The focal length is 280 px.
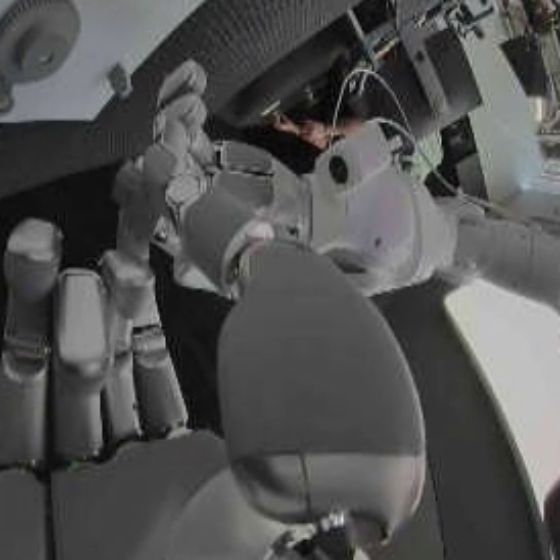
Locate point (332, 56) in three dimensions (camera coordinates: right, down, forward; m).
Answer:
(0.313, -0.870, 1.228)

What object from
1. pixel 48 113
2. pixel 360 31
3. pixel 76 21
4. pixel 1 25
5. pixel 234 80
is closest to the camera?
pixel 1 25

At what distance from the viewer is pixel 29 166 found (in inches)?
8.58

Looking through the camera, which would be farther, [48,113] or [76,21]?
[48,113]

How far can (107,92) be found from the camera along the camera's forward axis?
23.0 cm

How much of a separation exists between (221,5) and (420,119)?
4.035 ft

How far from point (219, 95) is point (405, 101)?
1.01 m

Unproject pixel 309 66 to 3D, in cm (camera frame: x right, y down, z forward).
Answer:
(19.6, -83.6, 124.6)

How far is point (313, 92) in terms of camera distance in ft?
5.59

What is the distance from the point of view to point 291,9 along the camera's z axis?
37.0 cm

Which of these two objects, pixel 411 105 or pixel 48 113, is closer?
pixel 48 113

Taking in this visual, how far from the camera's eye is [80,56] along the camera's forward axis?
15.2 cm

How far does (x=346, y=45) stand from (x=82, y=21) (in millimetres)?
1408

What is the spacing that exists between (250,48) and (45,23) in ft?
1.32

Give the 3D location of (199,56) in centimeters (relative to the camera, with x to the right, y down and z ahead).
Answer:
(-9.6, -25.1, 32.4)

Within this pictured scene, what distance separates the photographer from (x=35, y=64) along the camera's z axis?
0.325 ft

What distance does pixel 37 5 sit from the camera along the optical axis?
0.257 ft

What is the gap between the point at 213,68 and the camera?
0.40m

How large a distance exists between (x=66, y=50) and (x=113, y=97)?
16.2cm

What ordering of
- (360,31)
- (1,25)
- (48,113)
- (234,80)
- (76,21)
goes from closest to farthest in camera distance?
(1,25), (76,21), (48,113), (234,80), (360,31)

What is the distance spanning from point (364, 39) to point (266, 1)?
0.96 m

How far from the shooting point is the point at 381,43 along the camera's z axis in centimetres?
113.9
